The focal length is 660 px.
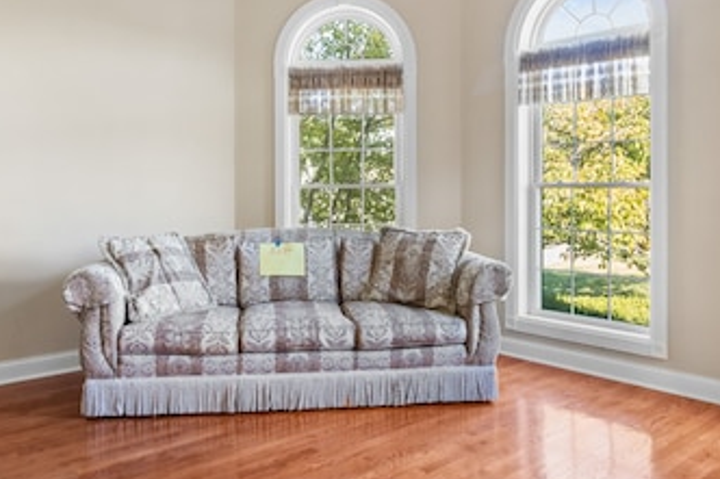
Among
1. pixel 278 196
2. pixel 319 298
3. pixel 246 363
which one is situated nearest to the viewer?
pixel 246 363

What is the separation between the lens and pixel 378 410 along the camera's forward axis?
3.41 metres

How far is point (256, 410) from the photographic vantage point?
132 inches

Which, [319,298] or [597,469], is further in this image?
[319,298]

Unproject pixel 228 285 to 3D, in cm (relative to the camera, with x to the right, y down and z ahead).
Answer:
(-81, 27, 397)

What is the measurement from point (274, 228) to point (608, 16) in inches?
99.3

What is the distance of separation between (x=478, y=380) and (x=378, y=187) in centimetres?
177

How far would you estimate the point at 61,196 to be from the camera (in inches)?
155

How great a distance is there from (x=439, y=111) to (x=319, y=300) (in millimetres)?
1629

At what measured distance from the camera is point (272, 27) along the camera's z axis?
4725mm

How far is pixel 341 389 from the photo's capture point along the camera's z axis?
135 inches

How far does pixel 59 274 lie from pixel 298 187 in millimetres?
1751

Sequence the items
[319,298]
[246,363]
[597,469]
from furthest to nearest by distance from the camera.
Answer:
1. [319,298]
2. [246,363]
3. [597,469]

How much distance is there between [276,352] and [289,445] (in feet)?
1.86

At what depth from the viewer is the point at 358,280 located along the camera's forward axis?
410 cm

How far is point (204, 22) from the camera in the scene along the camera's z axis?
4605 millimetres

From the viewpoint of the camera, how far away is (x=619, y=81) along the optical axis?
3931mm

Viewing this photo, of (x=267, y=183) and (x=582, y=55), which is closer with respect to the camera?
(x=582, y=55)

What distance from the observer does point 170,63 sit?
4436 millimetres

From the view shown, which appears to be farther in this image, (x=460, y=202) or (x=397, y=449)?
(x=460, y=202)

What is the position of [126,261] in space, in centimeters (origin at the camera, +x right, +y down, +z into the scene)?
(-129, 12, 355)

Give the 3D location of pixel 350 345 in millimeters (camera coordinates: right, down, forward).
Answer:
(-60, 548, 3448)

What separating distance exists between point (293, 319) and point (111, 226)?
1544mm
